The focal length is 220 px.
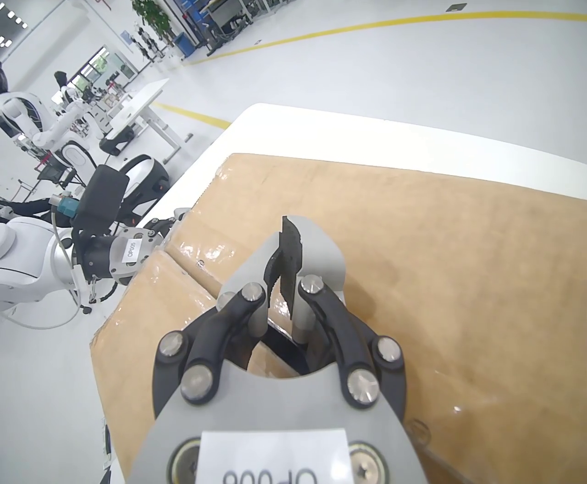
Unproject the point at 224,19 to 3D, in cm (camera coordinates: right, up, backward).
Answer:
(-111.7, 377.2, -362.5)

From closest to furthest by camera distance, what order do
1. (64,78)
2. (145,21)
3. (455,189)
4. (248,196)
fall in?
(455,189), (248,196), (64,78), (145,21)

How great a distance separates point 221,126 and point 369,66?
1.39 meters

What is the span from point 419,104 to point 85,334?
2.69 m

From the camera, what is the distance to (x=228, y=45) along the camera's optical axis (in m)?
3.69

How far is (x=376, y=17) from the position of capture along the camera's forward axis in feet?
6.04

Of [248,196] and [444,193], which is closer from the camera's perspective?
[444,193]

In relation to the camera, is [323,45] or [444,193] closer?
[444,193]

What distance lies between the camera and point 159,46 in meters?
4.62

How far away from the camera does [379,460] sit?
44 mm

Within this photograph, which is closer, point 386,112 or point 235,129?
point 235,129

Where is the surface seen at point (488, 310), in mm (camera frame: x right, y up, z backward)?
(76, -29, -78)

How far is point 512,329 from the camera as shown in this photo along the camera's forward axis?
0.236ft

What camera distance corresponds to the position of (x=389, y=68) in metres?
1.40

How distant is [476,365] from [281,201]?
13.6 centimetres

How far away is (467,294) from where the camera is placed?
0.08 m

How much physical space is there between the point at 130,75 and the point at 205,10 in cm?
262.5

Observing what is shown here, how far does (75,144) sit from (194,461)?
235.2cm

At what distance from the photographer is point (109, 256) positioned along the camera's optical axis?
0.878 feet

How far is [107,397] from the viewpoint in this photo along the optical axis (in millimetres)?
150

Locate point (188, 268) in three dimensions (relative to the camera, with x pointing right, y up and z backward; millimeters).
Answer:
(-83, -29, -184)

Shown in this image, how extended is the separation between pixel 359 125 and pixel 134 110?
1.91 meters

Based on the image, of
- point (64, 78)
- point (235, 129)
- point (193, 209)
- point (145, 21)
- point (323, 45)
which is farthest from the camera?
point (145, 21)
